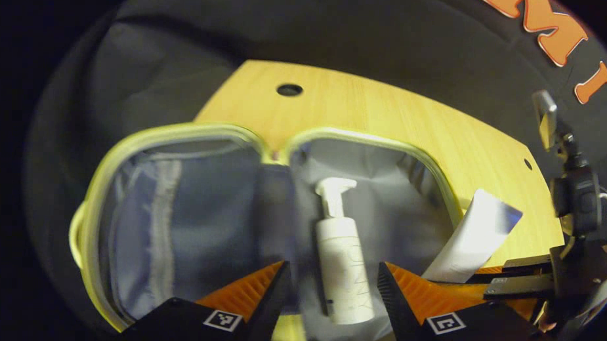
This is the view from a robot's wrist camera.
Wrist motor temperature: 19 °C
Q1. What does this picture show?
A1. A gripper with orange and black fingers is over an open case with a white pump bottle in it, next to a light wooden board on a black surface.

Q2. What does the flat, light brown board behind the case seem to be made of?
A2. Wood or a wood-look laminate.

Q3. Where along the depth axis is the spot at pixel (508, 130), counting from the camera (mm)? Answer in JSON.
A3. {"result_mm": 488}

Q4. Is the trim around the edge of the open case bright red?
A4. No, the trim around the open case is yellowish-green.

Q5. Is the white pump bottle seen at (341, 256) nearer to the camera than the spot at pixel (340, 35), or the other way round? Answer in JSON.
A5. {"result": "white pump bottle seen at (341, 256)"}

Q6. Tell me how far into the scene the spot at pixel (246, 146) sits, measured from the camera. Measure in mm. Answer in JSON.
A6. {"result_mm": 227}

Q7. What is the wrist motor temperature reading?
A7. 19 °C

Q8. Of the spot at pixel (398, 63) and the spot at pixel (328, 227), which lies nearer to the camera? Answer in JSON.
A8. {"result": "spot at pixel (328, 227)"}

